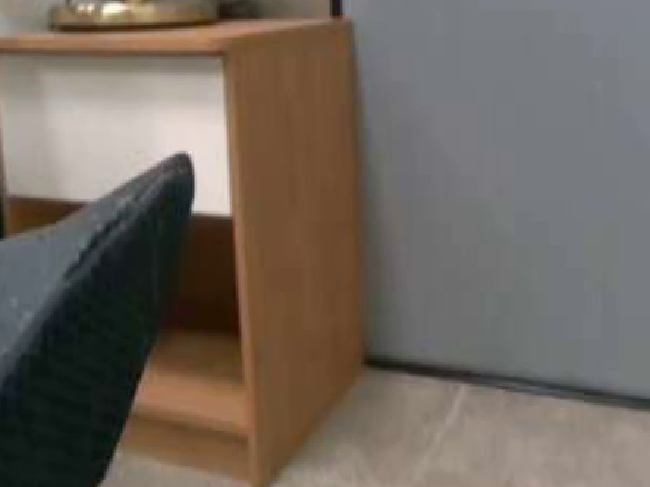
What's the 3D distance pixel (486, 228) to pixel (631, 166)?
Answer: I get 248 mm.
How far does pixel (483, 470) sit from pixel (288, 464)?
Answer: They're about 287 mm apart.
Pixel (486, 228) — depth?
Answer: 1151 mm from the camera.
